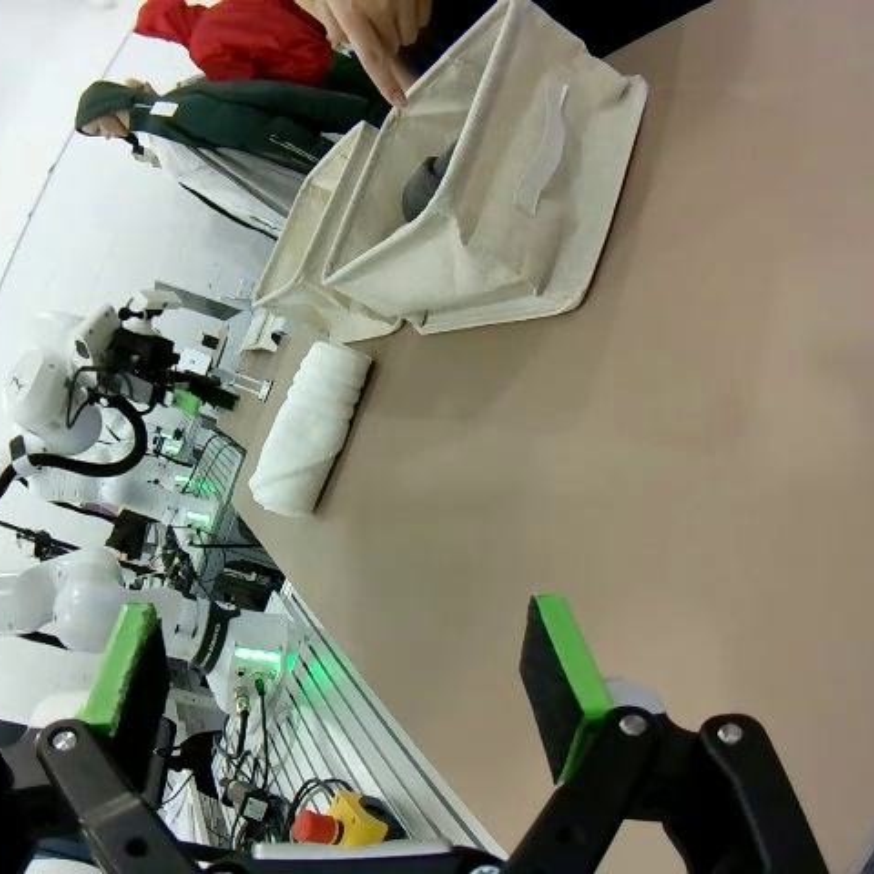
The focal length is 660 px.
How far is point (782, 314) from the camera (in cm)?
27.2
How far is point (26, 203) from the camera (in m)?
4.07
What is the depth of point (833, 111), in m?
0.26
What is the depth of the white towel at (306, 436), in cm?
76.8
